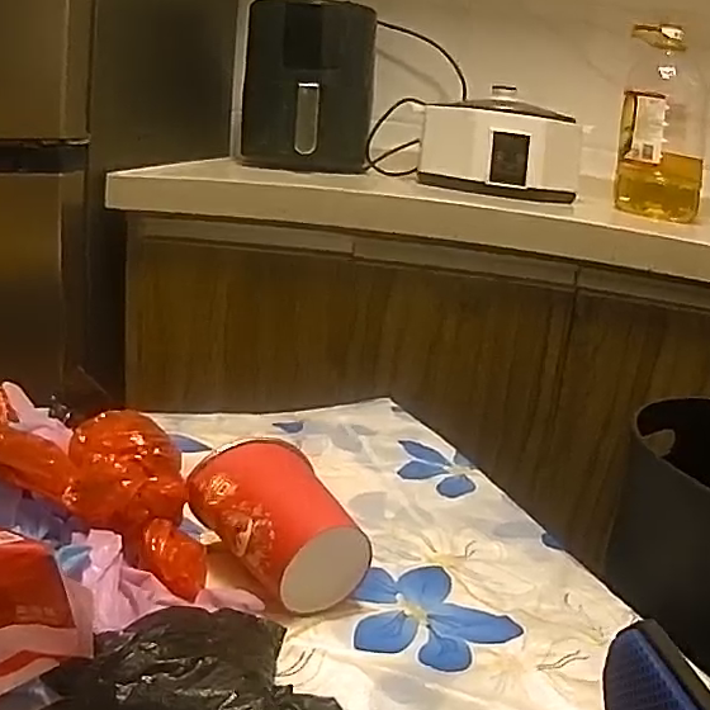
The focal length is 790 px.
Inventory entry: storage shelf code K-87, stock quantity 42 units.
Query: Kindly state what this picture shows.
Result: The picture shows a kitchen with a cluttered, flower-patterned table in front of a counter holding appliances and a bottle.
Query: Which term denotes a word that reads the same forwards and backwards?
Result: A palindrome.
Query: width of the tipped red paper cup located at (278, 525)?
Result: 59 millimetres
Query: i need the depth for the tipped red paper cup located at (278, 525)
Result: 371 millimetres
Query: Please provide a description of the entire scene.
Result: A table with a floral covering stands in a kitchen, holding crumpled plastic bags and a red cup lying on its side. Behind it, a counter with wooden cabinet fronts supports a dark appliance, a white appliance and a bottle of yellow liquid. A dark bin is visible to the right, and a tall metallic unit stands to the left.
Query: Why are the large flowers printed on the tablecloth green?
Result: They are blue, not green.
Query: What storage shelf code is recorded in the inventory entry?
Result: K-87
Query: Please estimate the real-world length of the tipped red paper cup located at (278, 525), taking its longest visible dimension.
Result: 101 millimetres
